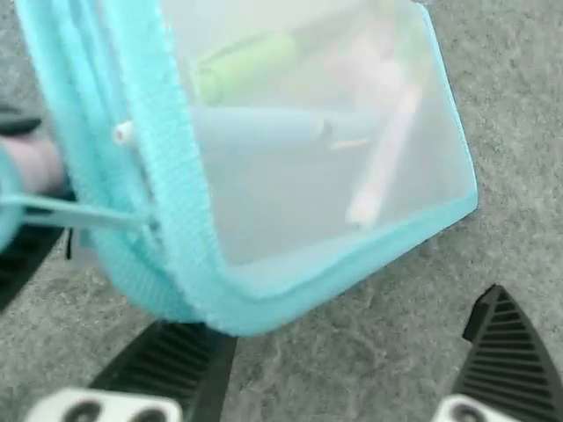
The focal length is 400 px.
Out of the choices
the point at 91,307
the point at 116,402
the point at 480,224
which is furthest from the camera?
the point at 480,224

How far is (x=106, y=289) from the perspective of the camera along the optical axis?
20.3 centimetres

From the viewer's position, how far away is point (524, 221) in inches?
9.39

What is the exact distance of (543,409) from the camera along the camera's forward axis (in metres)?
0.08

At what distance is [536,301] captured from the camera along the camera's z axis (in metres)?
0.23

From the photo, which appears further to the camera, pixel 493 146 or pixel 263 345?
pixel 493 146

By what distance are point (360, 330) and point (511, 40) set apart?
21.6 centimetres

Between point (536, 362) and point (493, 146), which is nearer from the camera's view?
point (536, 362)

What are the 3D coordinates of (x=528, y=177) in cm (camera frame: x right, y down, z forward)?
(14.7, -2.1, 24.5)

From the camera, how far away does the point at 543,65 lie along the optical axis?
10.42 inches

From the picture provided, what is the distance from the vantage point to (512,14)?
0.887 ft

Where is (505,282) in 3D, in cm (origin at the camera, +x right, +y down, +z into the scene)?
(12.4, 4.1, 22.8)

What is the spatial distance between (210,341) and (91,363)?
0.13m

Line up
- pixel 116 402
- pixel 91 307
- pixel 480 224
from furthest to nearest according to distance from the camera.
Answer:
pixel 480 224 > pixel 91 307 > pixel 116 402

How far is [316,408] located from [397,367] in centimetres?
4.8

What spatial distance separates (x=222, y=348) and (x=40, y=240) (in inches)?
1.96

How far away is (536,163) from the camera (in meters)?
0.25

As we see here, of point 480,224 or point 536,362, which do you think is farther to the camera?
point 480,224

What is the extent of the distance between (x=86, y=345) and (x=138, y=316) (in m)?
0.03

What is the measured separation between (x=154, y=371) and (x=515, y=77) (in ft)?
0.91

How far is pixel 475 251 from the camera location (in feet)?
0.76

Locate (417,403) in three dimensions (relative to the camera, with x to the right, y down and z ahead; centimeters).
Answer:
(6.7, 10.1, 20.8)

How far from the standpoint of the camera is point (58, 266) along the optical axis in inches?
7.97
